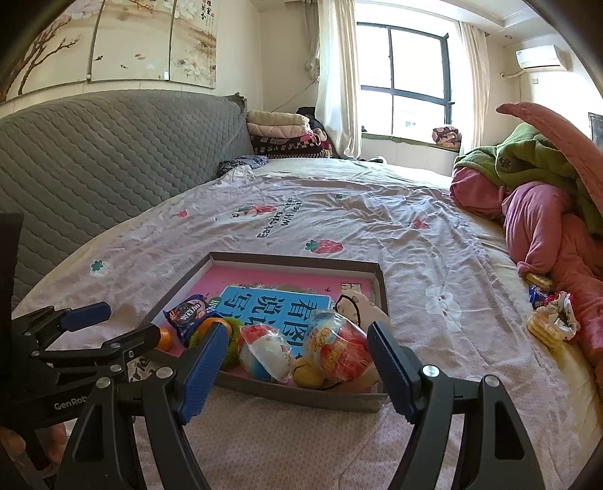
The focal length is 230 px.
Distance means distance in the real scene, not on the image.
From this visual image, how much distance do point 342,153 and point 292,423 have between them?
2566 mm

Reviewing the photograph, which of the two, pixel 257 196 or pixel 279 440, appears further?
pixel 257 196

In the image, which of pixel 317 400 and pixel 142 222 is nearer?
pixel 317 400

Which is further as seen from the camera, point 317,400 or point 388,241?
point 388,241

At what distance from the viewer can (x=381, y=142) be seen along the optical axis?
7.819ft

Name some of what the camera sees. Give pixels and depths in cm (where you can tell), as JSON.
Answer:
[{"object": "heaped blankets", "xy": [547, 210]}, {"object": "plush toy", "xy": [358, 302], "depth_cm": 22.4}]

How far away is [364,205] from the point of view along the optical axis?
636mm

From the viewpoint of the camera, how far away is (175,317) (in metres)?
0.268

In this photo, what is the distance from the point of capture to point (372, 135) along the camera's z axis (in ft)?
7.772

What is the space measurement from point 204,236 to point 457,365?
21.35 inches

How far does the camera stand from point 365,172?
1.160 m

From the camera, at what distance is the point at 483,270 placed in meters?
0.341

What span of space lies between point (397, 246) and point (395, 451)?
1.314ft

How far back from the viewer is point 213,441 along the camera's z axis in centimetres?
15.5

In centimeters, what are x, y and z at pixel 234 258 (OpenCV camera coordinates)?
(-11.8, -0.9, 40.7)

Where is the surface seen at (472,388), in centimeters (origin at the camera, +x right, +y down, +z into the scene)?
(6.7, 4.8, 6.1)

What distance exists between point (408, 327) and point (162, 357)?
305mm

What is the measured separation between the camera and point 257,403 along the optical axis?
195 mm
